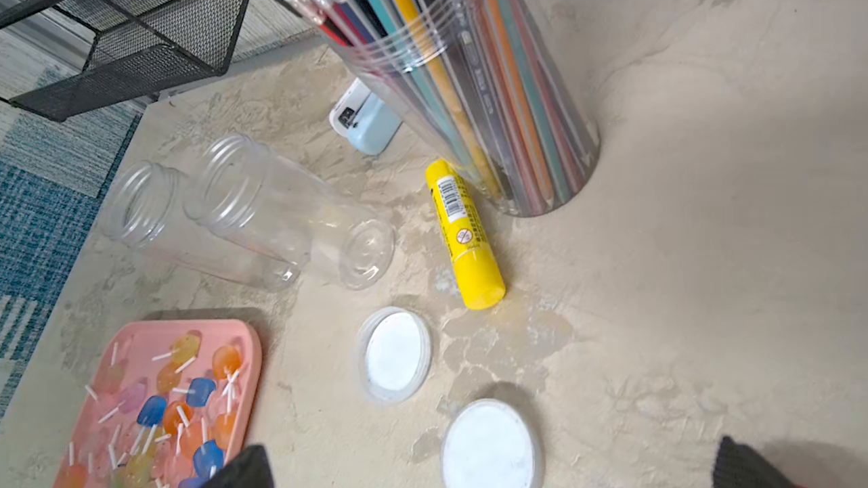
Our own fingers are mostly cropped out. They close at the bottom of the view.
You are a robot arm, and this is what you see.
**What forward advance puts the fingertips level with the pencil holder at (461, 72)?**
13.2 centimetres

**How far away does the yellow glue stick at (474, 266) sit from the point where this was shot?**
26.7 centimetres

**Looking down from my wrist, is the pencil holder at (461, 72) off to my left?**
Yes

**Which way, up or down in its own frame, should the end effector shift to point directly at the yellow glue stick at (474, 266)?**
Down

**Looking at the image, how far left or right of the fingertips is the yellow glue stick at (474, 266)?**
Left: 1.5 centimetres

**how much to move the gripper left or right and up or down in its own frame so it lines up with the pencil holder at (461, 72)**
Left: 1.6 centimetres / up: 5.4 centimetres

